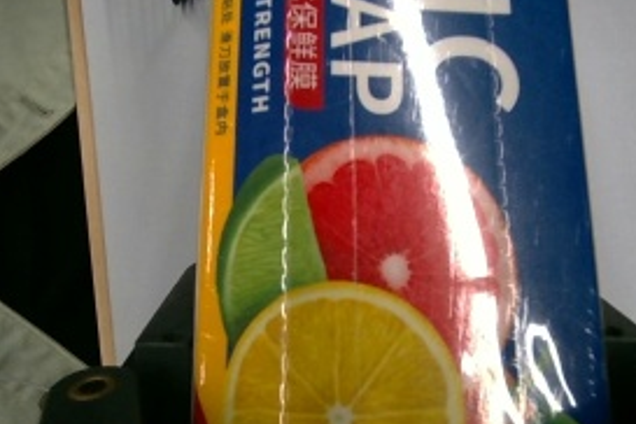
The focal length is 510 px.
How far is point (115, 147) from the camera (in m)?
0.28
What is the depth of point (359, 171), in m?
0.07
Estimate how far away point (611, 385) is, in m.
0.07
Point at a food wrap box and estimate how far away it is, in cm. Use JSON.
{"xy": [399, 411], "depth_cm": 6.7}
